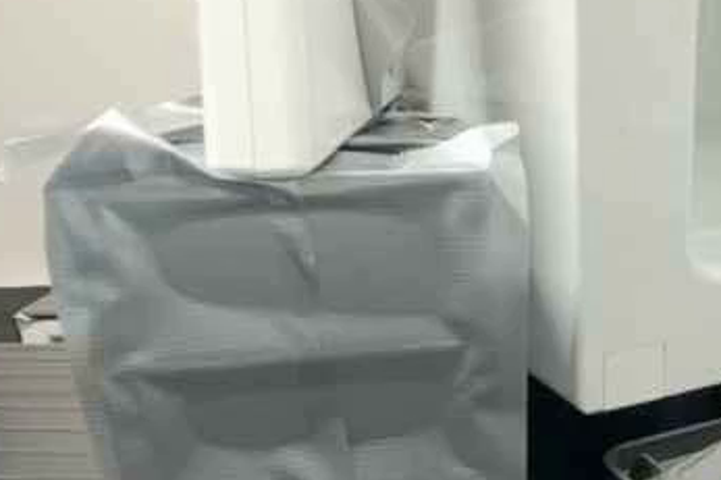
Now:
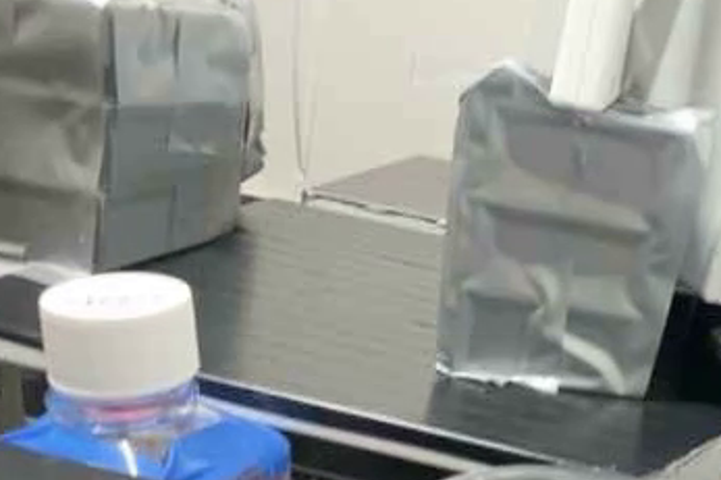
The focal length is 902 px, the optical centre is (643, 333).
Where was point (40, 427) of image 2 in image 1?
out of view
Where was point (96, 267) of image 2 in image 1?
out of view
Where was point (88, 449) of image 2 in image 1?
out of view
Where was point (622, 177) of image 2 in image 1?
[386, 271]
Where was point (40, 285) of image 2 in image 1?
out of view
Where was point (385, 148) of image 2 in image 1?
hidden
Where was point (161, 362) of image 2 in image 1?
out of view
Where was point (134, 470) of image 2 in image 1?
out of view
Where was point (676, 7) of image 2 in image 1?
out of view
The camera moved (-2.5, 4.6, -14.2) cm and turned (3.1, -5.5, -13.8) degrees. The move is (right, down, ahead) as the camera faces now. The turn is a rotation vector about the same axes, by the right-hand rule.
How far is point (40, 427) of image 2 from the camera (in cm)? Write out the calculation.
Match in image 1: out of view, so can't triangulate
Depth by eye ≈ 26.5 cm
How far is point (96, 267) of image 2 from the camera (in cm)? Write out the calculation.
Match in image 1: out of view, so can't triangulate
Depth by eye ≈ 39.2 cm
